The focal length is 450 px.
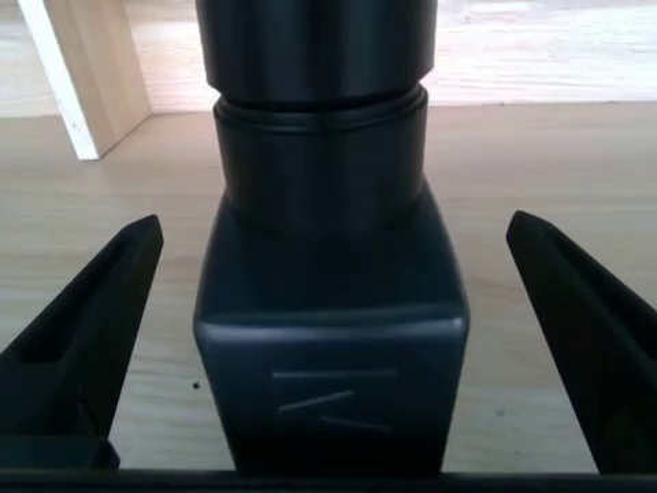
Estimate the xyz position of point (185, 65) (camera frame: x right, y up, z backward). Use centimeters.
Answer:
(-12.7, 16.1, -38.9)

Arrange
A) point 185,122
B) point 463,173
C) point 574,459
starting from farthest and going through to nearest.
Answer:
point 185,122, point 463,173, point 574,459

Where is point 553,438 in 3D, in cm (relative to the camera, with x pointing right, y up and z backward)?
(7.6, -6.5, -15.4)

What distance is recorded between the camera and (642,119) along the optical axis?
343 mm

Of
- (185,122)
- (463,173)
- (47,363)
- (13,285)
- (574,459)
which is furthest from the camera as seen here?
(185,122)

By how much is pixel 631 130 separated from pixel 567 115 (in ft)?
0.148

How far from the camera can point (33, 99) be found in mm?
436

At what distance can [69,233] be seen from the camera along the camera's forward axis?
27.2cm

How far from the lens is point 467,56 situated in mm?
360

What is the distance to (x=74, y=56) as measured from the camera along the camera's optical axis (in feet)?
1.068

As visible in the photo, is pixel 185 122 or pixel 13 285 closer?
pixel 13 285

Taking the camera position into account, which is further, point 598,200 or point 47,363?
point 598,200

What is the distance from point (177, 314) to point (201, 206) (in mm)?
98

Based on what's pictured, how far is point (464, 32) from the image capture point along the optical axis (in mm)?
351

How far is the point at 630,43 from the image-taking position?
13.53 inches

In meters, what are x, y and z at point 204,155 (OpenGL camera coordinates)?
(-0.098, 0.072, -0.347)

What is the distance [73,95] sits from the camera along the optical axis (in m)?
0.329

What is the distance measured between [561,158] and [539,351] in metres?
0.175

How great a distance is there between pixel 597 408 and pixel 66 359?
0.096 m

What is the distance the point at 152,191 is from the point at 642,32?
0.376 metres

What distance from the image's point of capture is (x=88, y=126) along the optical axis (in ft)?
1.131

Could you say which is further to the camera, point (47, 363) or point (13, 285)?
point (13, 285)
